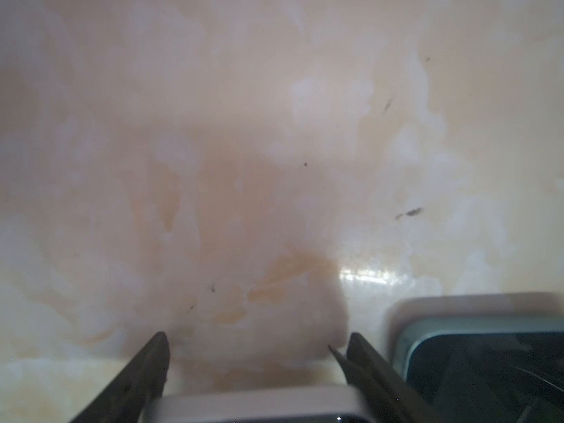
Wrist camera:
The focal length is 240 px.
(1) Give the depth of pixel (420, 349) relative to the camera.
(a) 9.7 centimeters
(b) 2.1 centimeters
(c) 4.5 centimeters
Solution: (a) 9.7 centimeters
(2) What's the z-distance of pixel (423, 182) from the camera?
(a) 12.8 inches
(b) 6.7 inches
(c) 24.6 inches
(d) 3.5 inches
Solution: (d) 3.5 inches
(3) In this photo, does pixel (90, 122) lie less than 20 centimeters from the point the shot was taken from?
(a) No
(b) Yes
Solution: (b) Yes
